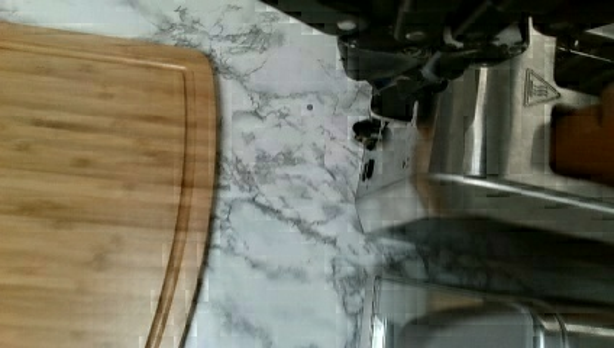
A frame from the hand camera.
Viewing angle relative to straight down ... 12 degrees
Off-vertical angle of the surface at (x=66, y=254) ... 89 degrees
